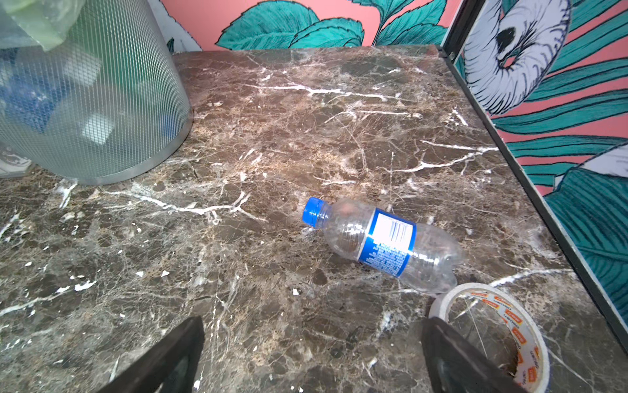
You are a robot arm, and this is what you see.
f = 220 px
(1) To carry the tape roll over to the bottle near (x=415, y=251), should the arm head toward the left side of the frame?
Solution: yes
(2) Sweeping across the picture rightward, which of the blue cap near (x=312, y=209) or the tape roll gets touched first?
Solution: the blue cap
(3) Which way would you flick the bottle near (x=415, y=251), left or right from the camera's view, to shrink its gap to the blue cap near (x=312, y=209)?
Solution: left
